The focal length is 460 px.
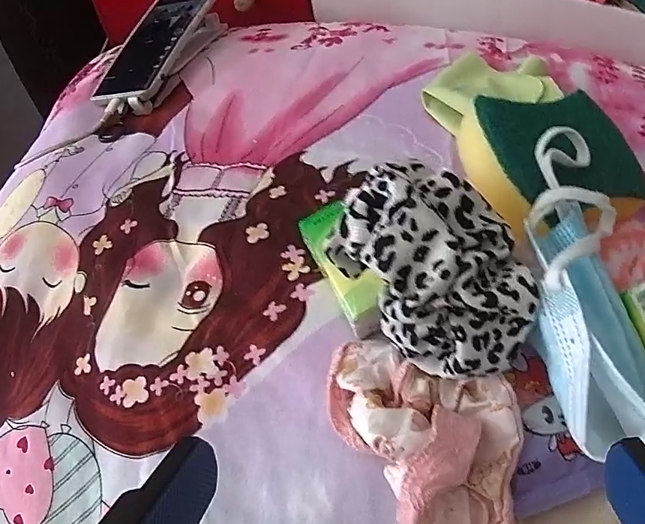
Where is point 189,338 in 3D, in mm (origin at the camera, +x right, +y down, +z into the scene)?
(-68, 37, 224)

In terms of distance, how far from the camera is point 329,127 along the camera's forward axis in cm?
29.3

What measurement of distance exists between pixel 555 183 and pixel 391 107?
0.504 ft

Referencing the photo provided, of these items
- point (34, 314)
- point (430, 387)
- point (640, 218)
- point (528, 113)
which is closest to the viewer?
point (430, 387)

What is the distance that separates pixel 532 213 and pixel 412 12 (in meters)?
0.312

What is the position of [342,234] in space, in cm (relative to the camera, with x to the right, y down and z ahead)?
(0.7, -0.9, 15.7)

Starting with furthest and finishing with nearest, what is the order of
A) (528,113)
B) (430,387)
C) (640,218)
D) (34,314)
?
1. (34,314)
2. (640,218)
3. (528,113)
4. (430,387)

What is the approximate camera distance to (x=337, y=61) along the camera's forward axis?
0.342 m

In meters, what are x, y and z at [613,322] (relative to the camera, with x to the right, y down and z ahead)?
(0.097, 0.019, 0.132)

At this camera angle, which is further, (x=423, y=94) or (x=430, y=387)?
(x=423, y=94)

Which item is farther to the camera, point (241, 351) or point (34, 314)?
point (34, 314)

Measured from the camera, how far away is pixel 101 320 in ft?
0.787

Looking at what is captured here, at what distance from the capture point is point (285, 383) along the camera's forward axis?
0.198m

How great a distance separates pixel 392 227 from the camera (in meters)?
0.145

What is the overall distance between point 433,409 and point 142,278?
17.6cm

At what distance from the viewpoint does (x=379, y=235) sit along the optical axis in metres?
0.147

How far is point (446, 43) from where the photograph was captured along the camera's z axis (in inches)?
13.33

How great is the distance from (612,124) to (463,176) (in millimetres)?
92

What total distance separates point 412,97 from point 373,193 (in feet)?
0.575

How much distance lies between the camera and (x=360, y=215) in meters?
0.154

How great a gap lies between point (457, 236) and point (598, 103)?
221mm

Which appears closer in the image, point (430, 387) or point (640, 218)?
point (430, 387)

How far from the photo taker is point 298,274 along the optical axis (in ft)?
0.757
